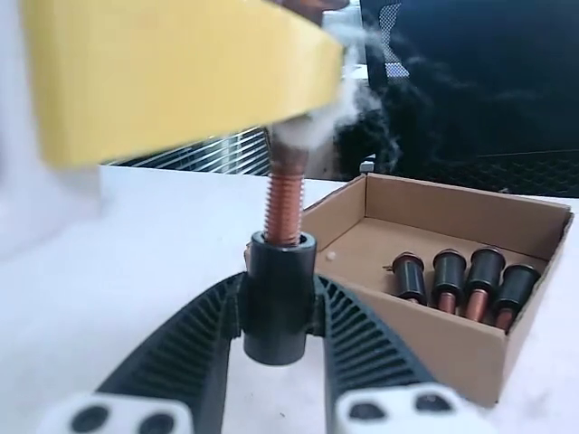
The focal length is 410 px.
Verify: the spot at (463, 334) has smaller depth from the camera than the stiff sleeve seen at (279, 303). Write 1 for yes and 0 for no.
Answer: 0
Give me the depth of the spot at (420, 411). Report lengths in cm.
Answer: 7.5cm
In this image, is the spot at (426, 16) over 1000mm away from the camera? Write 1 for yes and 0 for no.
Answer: 0
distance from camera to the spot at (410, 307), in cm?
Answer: 19.7cm
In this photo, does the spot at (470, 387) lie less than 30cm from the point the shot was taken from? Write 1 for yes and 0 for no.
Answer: 1
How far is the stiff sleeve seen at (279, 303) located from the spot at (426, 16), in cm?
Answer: 64.7cm
